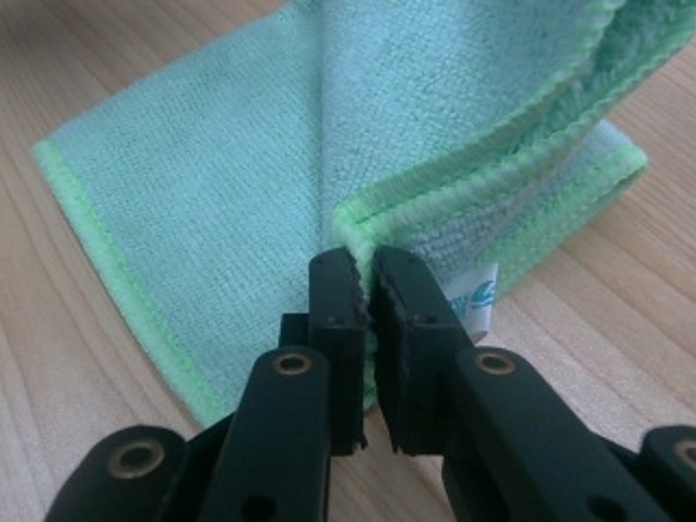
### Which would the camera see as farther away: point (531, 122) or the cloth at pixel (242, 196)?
The cloth at pixel (242, 196)

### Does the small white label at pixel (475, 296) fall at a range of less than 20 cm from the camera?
Yep

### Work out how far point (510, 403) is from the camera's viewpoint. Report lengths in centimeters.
6.2 cm

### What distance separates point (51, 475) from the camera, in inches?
4.3 in

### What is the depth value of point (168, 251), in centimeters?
12.7 cm

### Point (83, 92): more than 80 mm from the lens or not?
Yep

